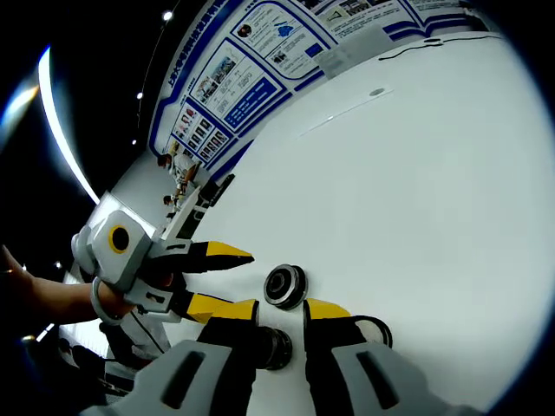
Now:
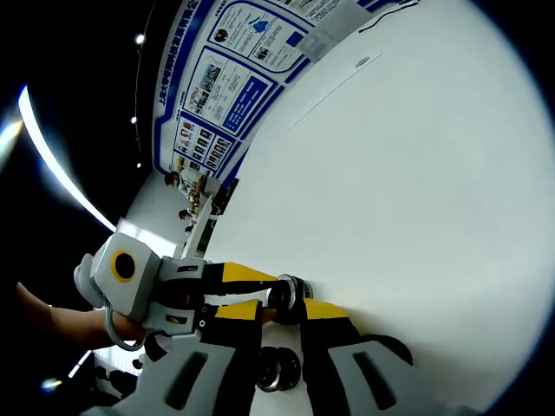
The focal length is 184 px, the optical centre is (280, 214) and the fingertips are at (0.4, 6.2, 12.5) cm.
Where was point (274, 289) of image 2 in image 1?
[274, 276]
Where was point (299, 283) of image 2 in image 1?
[298, 272]
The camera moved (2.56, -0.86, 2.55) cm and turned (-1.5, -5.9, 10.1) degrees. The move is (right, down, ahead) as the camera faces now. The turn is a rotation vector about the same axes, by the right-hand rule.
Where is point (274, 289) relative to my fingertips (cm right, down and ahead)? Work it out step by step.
In image 1: (274, 276)
Lens distortion: small
Corrected for the turn = (274, 276) rotated by (1.5, 5.9, -10.1) degrees = (303, 269)
Parallax in x = 303 - 274 = 29 px
Pixels from centre = 303 - 280 = 23 px
Depth = (focal length * move right - pixels from centre * move ahead) / parallax = (184 * 2.56 - 23 * 2.55) / 29 = (471.04 - 58.65) / 29 = 412.39 / 29 = 14.2 cm
Right of the camera: about -0.5 cm
Down from the camera: about 6.2 cm
Offset = (right, down, depth) - fingertips = (-0.5, 6.2, 14.2) - (0.4, 6.2, 12.5) = (-0.9, 0.0, 1.7) cm
Between the fingers? no
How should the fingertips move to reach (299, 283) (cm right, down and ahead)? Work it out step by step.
In image 1: (298, 272)
Lens distortion: small
Corrected for the turn = (298, 272) rotated by (1.5, 5.9, -10.1) degrees = (327, 262)
Parallax in x = 327 - 299 = 28 px
Pixels from centre = 327 - 280 = 47 px
Depth = (focal length * move right - pixels from centre * move ahead) / parallax = (184 * 2.56 - 47 * 2.55) / 28 = (471.04 - 119.85) / 28 = 351.19 / 28 = 12.5 cm
Right of the camera: about 1.3 cm
Down from the camera: about 5.0 cm
Offset = (right, down, depth) - fingertips = (1.3, 5.0, 12.5) - (0.4, 6.2, 12.5) = (0.9, -1.2, 0.0) cm
Between the fingers? maybe
